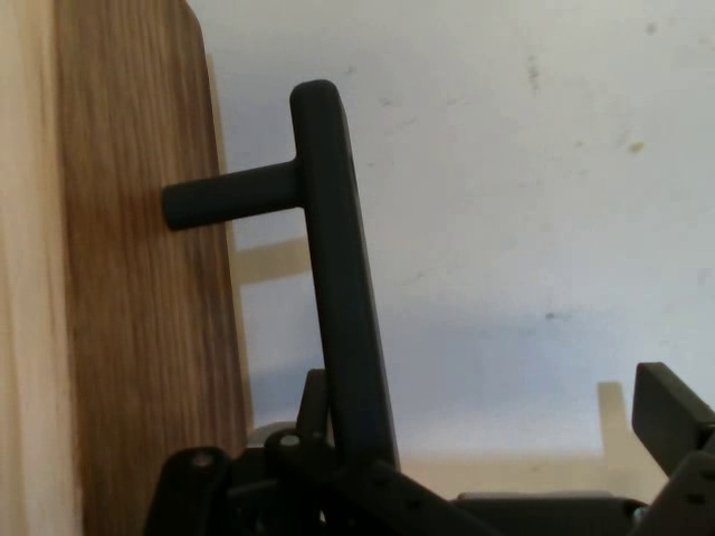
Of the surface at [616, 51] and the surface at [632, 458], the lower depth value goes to the surface at [632, 458].
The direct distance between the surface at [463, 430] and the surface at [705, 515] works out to 137 millimetres.
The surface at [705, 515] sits 98 millimetres from the camera.
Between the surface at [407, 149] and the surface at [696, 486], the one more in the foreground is the surface at [696, 486].
